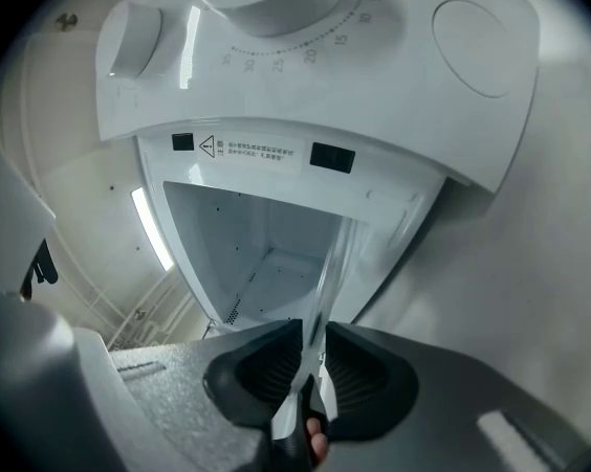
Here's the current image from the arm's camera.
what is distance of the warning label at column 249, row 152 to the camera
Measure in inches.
about 2.8in
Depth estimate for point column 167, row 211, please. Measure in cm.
about 11.4cm
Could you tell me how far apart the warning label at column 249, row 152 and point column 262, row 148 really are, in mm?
about 7mm
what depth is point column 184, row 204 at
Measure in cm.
about 12.8cm
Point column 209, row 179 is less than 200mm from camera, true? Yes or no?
yes
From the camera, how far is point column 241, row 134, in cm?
about 6.8cm
